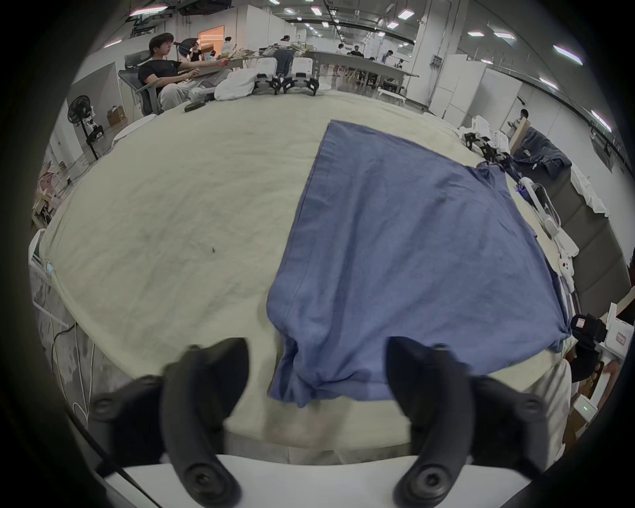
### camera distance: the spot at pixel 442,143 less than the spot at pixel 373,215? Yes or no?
no

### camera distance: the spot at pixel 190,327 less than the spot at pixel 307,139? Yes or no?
yes

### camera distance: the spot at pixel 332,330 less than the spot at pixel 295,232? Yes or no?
yes

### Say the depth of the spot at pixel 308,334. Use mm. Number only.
122

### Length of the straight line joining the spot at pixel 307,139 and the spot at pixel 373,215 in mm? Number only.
214

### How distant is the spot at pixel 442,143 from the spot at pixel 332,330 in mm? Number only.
692

